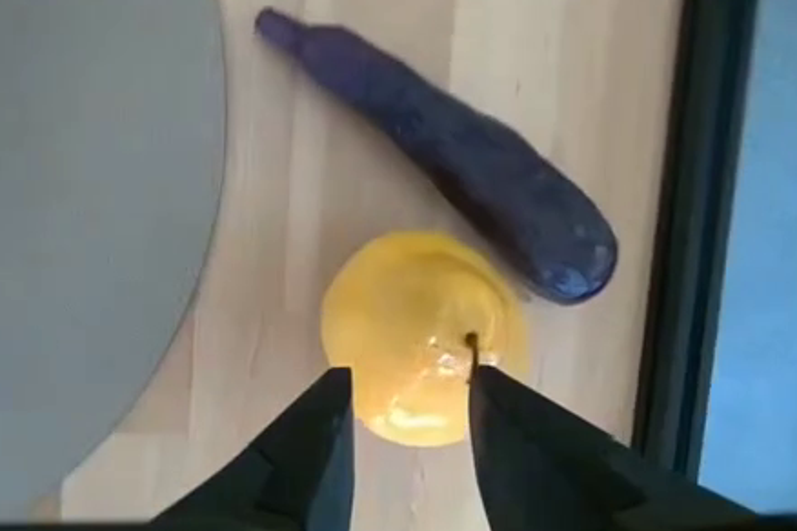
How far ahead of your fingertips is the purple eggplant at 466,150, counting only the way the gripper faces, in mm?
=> 120
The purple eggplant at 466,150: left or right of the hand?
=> right
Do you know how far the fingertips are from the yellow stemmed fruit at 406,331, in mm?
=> 62
